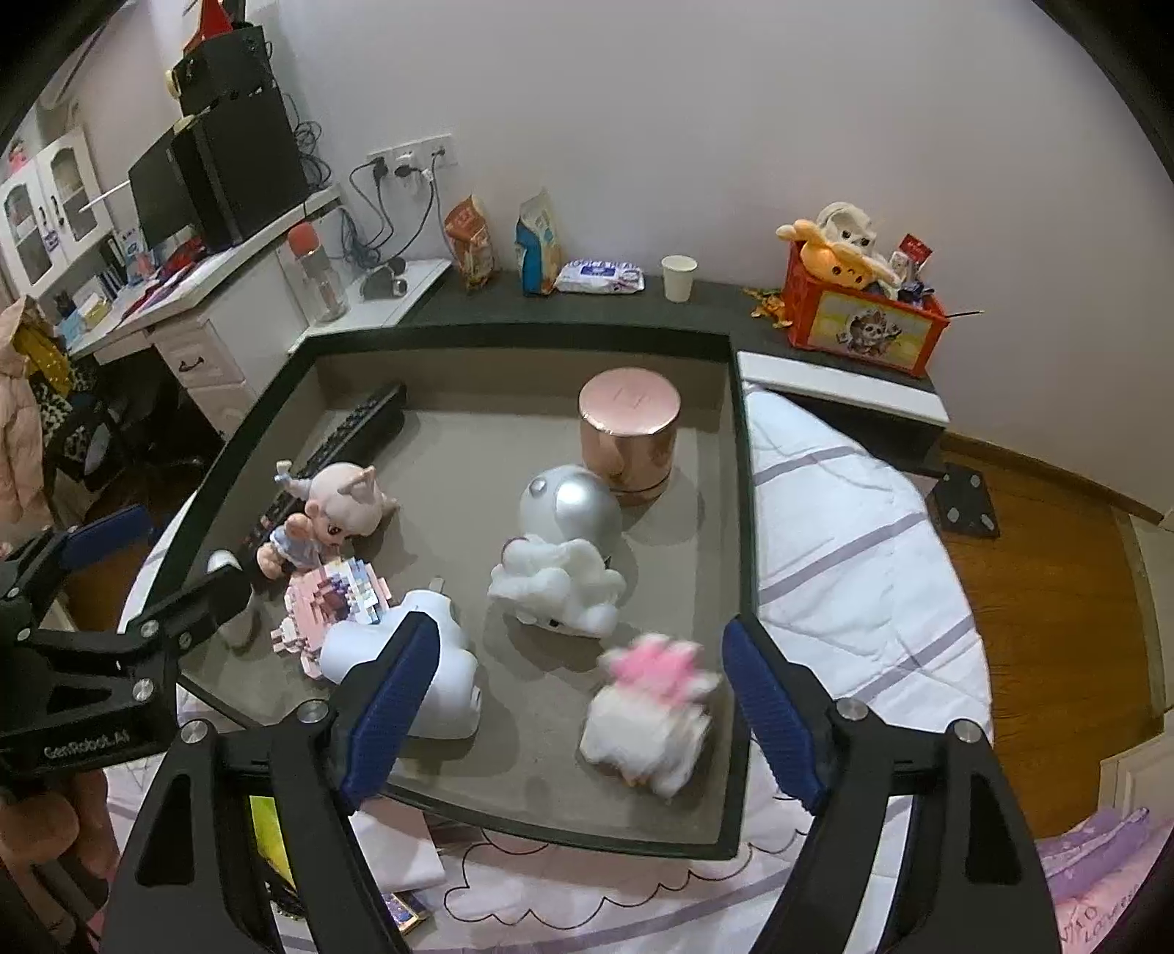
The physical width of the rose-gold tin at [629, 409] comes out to forty-one millimetres.
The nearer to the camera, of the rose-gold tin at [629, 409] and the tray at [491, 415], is the rose-gold tin.
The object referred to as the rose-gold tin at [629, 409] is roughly sixty-seven millimetres long.
